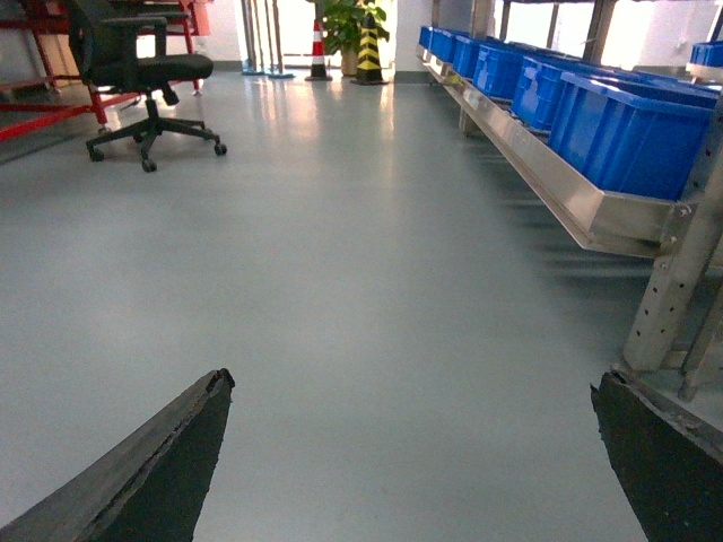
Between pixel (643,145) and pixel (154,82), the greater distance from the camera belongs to pixel (154,82).
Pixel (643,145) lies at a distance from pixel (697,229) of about 0.167 meters.
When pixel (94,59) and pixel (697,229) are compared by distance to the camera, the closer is pixel (697,229).
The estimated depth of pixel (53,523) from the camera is 0.063 meters.
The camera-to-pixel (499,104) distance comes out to 1.511 meters.
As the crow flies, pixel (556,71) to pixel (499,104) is 0.354 meters.
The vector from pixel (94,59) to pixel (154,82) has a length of 0.240 meters.
